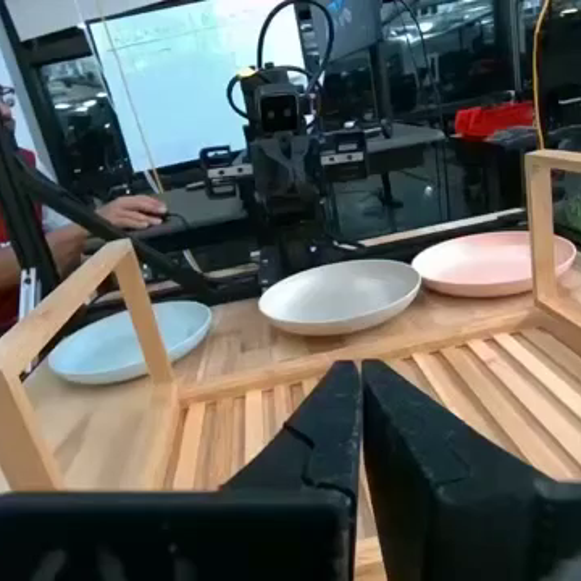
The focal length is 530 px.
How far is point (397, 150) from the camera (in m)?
1.057
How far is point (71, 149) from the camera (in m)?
3.284
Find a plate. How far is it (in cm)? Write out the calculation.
Location: (341, 297)
Opposite edges: (263, 314), (420, 282)
Span in the image = sqrt((420 - 263)^2 + (314 - 282)^2) = 160 px
True span: about 18.7 cm
Distance = focal length * true span / span in the image = 530 * 18.7 / 160 = 61.9 cm
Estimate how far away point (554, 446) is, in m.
0.351
